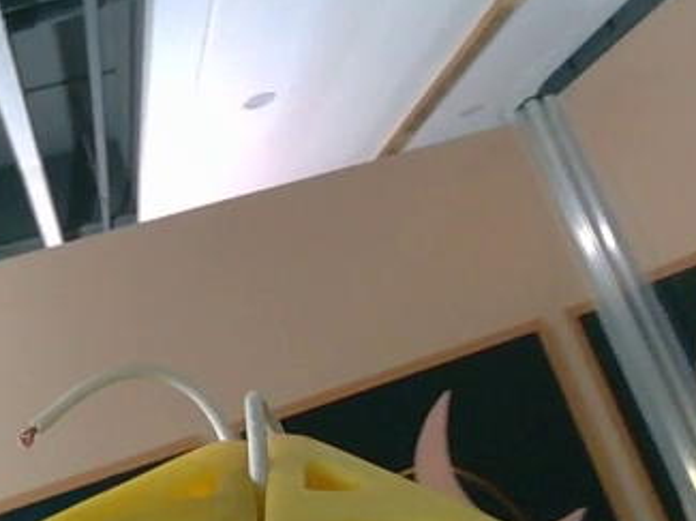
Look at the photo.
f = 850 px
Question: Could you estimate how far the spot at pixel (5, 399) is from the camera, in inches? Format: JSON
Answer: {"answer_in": 27.7}

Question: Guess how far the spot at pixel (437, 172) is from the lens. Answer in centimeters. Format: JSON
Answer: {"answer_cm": 86.7}

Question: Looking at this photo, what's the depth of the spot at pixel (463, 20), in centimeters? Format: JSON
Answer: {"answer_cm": 345.6}

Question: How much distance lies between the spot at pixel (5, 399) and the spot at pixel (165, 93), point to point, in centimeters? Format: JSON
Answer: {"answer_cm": 248.6}

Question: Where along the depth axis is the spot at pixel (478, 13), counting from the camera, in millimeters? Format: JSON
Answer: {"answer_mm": 3469}

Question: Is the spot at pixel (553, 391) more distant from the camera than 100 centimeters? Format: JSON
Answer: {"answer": false}

